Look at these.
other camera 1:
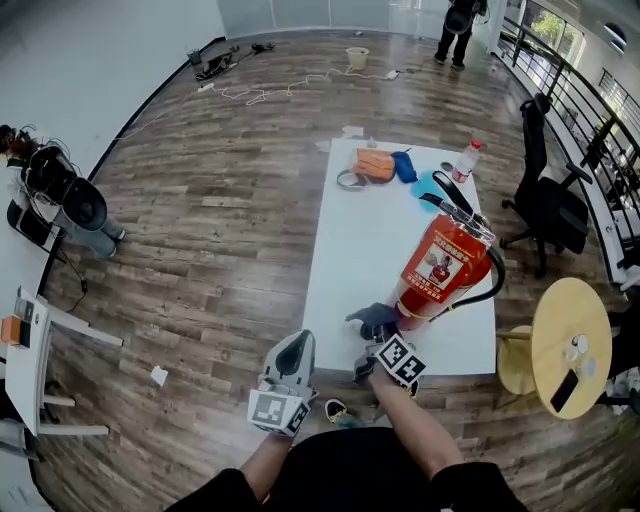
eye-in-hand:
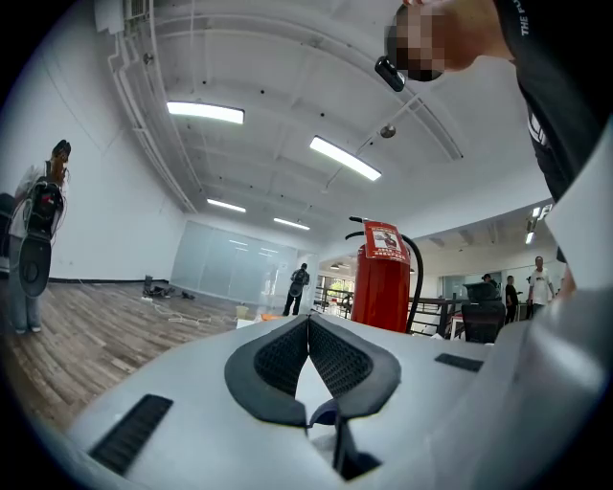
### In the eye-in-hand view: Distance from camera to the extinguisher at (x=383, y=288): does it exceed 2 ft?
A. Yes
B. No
B

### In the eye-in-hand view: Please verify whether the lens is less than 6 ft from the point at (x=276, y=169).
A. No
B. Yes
A

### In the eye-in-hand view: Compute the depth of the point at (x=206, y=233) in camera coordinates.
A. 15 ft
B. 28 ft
A

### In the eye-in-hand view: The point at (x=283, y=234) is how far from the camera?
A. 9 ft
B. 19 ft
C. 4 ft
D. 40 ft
B

